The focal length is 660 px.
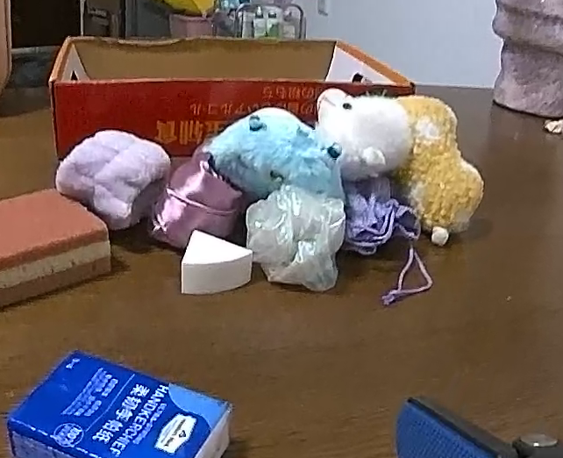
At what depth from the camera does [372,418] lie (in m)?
0.291

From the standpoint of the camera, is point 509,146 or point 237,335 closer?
point 237,335

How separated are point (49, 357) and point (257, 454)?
4.59 inches

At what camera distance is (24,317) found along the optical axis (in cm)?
33.2

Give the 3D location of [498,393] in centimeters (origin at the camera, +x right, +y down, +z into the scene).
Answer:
(11.1, 8.1, 31.2)

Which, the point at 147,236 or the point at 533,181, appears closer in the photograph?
the point at 147,236

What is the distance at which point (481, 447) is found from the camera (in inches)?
4.32

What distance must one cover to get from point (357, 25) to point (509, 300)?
1619mm

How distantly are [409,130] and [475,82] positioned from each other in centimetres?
98.5

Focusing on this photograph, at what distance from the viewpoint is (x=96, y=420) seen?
0.233 metres

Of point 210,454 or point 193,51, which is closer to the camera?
point 210,454

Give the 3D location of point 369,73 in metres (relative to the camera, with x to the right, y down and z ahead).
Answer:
(0.097, -0.166, 0.688)

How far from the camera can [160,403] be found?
9.68 inches

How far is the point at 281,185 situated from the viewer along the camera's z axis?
401mm

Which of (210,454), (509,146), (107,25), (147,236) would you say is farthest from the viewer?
(107,25)

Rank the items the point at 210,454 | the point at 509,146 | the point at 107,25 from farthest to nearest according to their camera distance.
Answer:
1. the point at 107,25
2. the point at 509,146
3. the point at 210,454

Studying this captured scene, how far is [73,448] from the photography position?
0.721ft

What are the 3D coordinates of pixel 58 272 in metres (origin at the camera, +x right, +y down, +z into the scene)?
(-0.125, 0.024, 0.355)

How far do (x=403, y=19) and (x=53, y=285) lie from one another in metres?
1.457

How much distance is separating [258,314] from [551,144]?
51.1 centimetres

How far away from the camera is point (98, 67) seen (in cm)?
72.4

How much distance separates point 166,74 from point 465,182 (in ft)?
1.396

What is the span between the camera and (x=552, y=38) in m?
0.778
